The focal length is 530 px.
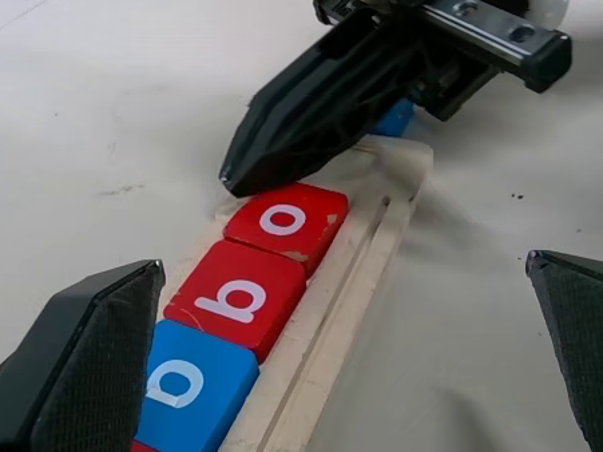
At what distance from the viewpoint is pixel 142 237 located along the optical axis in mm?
184

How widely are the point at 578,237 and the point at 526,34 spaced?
0.212 feet

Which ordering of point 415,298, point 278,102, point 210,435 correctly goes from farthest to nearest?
point 278,102 > point 415,298 > point 210,435

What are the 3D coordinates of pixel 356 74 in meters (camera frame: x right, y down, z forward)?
(0.017, -0.048, 0.169)

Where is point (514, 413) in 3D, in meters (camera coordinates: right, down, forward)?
(0.050, 0.045, 0.123)

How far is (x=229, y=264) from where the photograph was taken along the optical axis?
0.155 metres

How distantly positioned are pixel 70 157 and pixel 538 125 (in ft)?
0.631

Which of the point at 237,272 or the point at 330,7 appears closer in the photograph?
the point at 237,272

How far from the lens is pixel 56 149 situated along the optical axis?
9.13 inches

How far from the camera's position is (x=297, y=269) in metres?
0.152

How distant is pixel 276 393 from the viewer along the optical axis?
0.130 meters

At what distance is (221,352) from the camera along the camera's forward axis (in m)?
0.132

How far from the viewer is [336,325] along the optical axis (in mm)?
145

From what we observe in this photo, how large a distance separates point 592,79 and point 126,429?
0.760ft

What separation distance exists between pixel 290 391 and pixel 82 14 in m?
0.317

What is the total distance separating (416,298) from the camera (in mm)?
151
